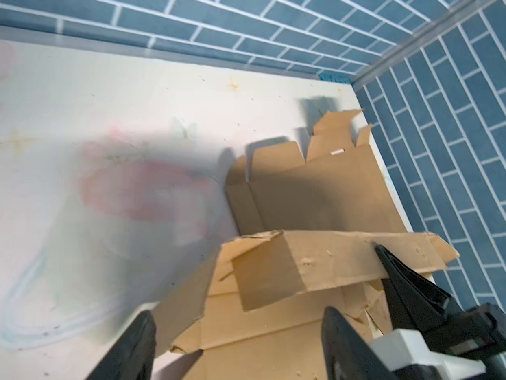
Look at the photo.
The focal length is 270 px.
Query: Give the straight-line distance between the box located at <315, 211> and the tool tip. Give it in cm.
Result: 44.4 cm
